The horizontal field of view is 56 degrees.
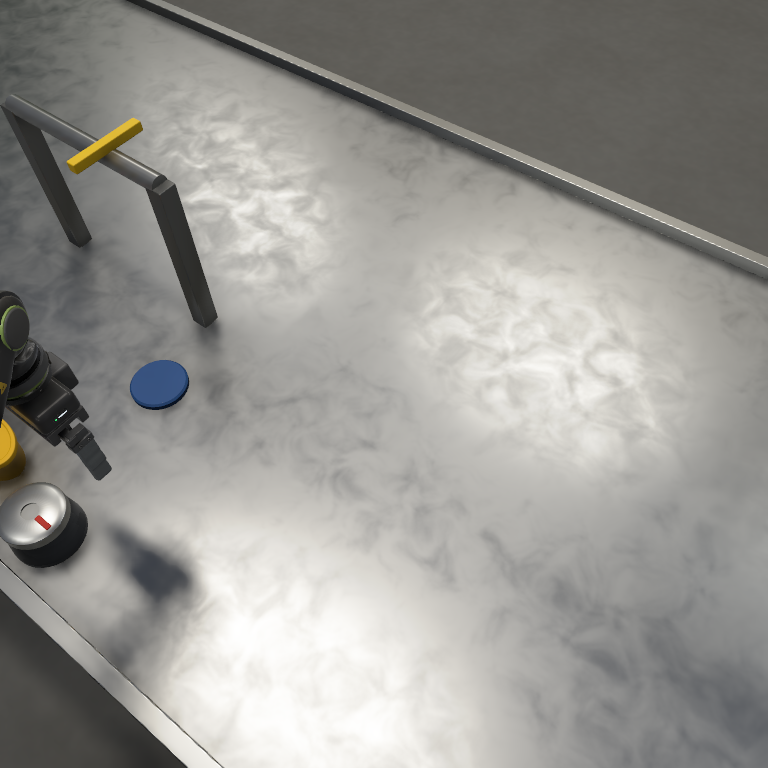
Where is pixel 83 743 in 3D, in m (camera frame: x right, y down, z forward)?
(-0.675, 0.807, 1.629)

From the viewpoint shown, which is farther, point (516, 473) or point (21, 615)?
point (21, 615)

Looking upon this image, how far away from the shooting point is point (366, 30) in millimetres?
3306

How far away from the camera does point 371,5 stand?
343.1cm

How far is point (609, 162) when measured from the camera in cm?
274.2

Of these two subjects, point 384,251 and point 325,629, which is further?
point 384,251

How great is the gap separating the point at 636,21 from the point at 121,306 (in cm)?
302.6

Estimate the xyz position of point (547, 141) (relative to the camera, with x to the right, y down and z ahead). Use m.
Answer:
(0.636, -0.943, 2.821)

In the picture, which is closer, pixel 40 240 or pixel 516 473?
pixel 516 473

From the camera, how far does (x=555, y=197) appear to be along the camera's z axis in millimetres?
1365

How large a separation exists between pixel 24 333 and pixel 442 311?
0.692 meters

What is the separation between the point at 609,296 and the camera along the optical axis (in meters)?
1.221

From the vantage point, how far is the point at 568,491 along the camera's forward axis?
1015mm

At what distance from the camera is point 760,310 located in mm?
1197

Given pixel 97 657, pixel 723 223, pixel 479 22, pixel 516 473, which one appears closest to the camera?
pixel 97 657

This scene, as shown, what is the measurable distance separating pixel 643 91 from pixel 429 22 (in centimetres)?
103.2

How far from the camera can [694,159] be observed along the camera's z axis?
2742mm

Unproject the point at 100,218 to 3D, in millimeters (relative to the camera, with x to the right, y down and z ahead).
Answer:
(-530, -310, 1357)

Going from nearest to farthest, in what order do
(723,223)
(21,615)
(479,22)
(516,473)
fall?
(516,473), (21,615), (723,223), (479,22)

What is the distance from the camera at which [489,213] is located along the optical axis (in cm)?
134.3

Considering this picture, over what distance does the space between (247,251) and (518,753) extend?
0.903m

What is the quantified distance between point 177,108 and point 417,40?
2036 mm

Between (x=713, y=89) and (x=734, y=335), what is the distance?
2294 millimetres
